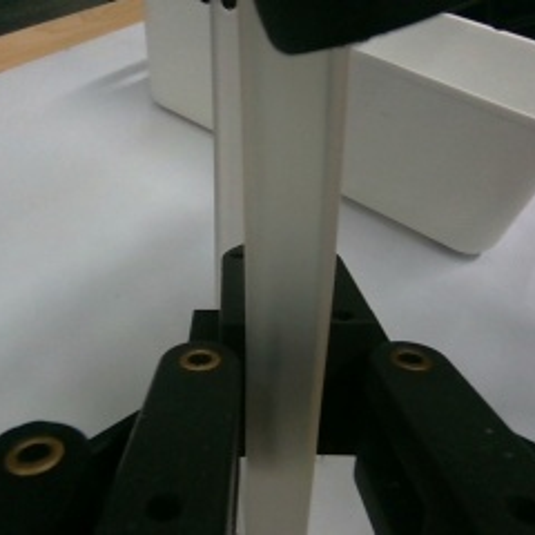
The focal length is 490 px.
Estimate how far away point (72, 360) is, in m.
0.220
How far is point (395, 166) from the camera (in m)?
0.276
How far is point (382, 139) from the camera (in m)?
0.271
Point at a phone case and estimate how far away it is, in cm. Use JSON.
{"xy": [284, 257], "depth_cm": 6.4}
